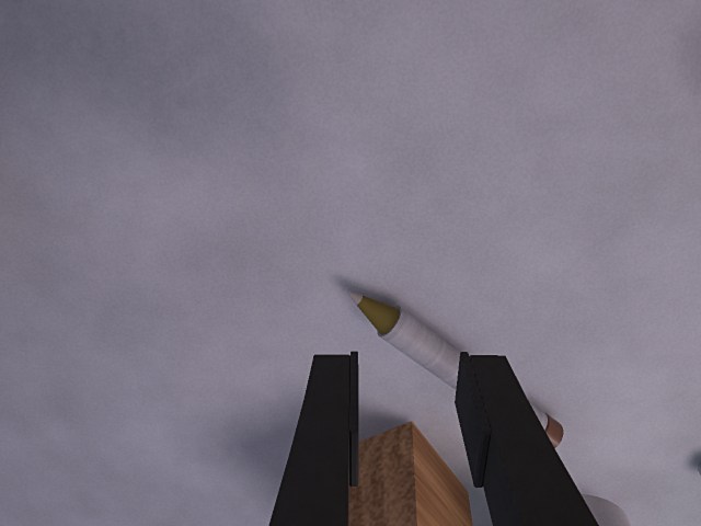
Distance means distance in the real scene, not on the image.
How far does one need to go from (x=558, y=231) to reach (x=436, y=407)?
7.8 centimetres

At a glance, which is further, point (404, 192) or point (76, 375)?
point (76, 375)

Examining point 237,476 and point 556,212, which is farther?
point 237,476

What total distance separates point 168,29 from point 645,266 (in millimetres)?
149

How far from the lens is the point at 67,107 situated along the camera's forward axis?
150 mm

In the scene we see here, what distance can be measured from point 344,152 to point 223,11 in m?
0.05

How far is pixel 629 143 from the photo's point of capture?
0.15m

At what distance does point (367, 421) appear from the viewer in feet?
0.68

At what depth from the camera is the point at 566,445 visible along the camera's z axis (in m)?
0.21

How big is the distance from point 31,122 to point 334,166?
0.278 ft

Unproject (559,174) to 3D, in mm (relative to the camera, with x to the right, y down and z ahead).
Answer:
(57, -24, 152)

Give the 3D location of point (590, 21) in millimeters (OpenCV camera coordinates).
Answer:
(57, -58, 132)

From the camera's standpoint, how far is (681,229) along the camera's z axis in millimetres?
159

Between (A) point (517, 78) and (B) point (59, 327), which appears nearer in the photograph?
(A) point (517, 78)

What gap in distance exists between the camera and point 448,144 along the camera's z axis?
0.15 m

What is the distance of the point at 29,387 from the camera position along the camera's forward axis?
0.21 meters

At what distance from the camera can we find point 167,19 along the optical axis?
0.14 m
